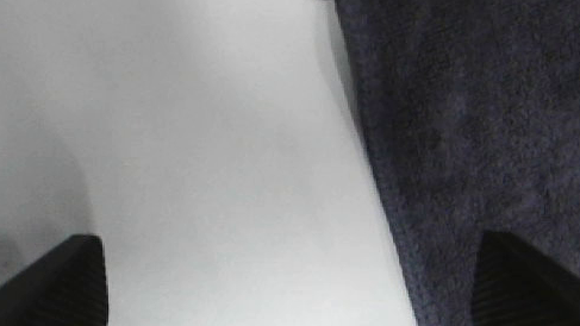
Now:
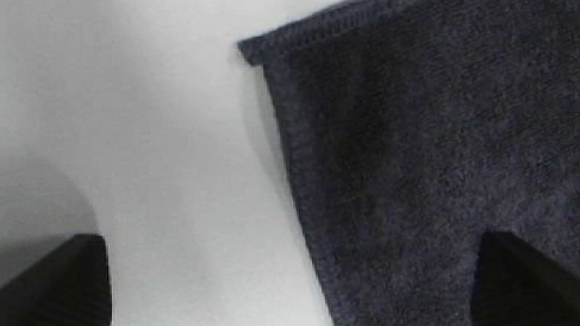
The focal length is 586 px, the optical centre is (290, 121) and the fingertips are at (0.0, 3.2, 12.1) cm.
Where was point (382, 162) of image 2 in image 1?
[448, 98]
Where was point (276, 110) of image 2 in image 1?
[347, 41]
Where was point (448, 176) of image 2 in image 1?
[513, 115]
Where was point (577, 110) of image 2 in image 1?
out of view
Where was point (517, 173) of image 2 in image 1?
out of view
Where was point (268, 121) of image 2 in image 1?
[339, 53]
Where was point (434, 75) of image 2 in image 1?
[501, 13]
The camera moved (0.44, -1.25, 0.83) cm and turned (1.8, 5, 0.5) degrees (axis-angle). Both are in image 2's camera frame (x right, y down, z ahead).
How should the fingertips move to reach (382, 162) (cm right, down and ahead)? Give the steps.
Same point in image 1: (448, 98)
Lens distortion: small
Without the rotation = (448, 98) rotated by (-1.8, -5, -0.5) degrees = (394, 116)
Disparity in y = 116 - 162 = -46 px
Pixels from centre = 116 - 121 = -5 px
Depth = (focal length * move down - pixels from centre * move ahead) / disparity = (586 * (-1.25) - (-5) * 0.83) / (-46) = (-732.5 - (-4.15)) / (-46) = -728.35 / (-46) = 15.8 cm
Right of the camera = (x - centre x) * depth / focal length = (382 - 290) * 15.8 / 586 = 2.5 cm
Down from the camera = (y - centre y) * depth / focal length = (162 - 121) * 15.8 / 586 = 1.1 cm
From the fingertips = (right, down, depth) - fingertips = (2.5, 1.1, 15.8) - (0.0, 3.2, 12.1) = (2.5, -2.1, 3.7) cm
Between the fingers? no
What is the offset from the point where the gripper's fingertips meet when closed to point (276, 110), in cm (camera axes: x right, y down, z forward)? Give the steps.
Same point in image 1: (347, 41)
Lens distortion: small
Without the rotation = (347, 41) rotated by (-1.8, -5, -0.5) degrees = (295, 60)
Disparity in y = 60 - 110 = -50 px
Pixels from centre = 60 - 121 = -61 px
Depth = (focal length * move down - pixels from centre * move ahead) / disparity = (586 * (-1.25) - (-61) * 0.83) / (-50) = (-732.5 - (-50.63)) / (-50) = -681.87 / (-50) = 13.6 cm
Right of the camera = (x - centre x) * depth / focal length = (276 - 290) * 13.6 / 586 = -0.3 cm
Down from the camera = (y - centre y) * depth / focal length = (110 - 121) * 13.6 / 586 = -0.3 cm
From the fingertips = (right, down, depth) - fingertips = (-0.3, -0.3, 13.6) - (0.0, 3.2, 12.1) = (-0.3, -3.5, 1.5) cm
Between the fingers? no
